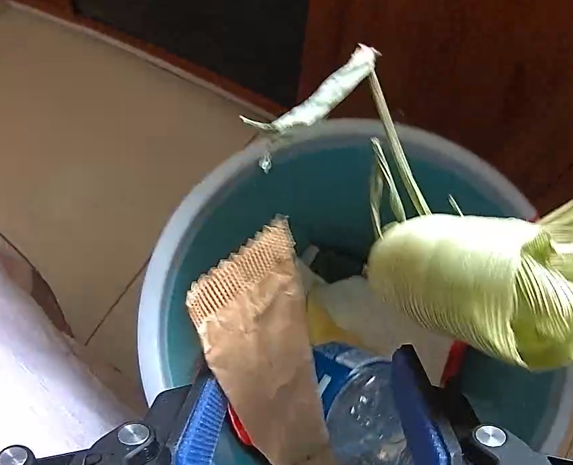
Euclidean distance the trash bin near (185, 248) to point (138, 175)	54.9 centimetres
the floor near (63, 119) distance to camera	74.5 centimetres
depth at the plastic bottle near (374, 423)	20.3 centimetres
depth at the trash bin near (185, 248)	20.3 centimetres
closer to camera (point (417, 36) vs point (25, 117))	Point (417, 36)
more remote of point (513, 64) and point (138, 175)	Point (138, 175)
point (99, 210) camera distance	66.8 centimetres
